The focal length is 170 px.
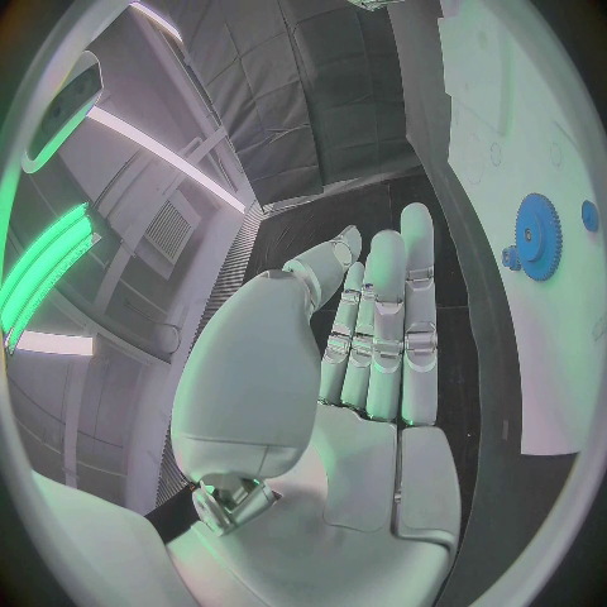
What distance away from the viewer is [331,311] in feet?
2.526

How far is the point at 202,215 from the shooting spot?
1.824m

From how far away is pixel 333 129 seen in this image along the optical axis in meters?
0.822

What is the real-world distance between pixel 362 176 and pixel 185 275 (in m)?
1.874

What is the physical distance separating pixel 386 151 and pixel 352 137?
0.764 feet

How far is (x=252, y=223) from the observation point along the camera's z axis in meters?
1.572

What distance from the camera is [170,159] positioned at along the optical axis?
2.974 ft

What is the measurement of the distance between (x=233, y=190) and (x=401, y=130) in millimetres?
2241

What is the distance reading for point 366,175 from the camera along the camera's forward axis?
1.036 meters

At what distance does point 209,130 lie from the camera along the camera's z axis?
57.17 inches

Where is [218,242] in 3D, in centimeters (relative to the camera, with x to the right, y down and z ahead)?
(-106.1, -60.8, 184.4)

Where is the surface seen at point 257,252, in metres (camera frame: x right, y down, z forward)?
(-0.382, -0.330, 1.274)

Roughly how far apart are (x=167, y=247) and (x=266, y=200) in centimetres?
113.2

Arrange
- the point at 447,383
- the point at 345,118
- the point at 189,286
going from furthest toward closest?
the point at 189,286 → the point at 345,118 → the point at 447,383

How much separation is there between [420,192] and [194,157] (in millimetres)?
2068

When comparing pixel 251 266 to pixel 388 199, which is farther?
pixel 251 266

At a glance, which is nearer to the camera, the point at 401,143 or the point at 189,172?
the point at 401,143

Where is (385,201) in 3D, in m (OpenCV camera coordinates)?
(0.482, -0.509, 0.913)

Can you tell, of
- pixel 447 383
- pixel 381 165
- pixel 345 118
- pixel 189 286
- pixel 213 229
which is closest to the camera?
pixel 447 383

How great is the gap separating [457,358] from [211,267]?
200.0 centimetres

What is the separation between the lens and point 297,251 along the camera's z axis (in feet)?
3.440

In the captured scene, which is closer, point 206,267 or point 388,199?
point 388,199

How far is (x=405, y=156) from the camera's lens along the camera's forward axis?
2.749 ft
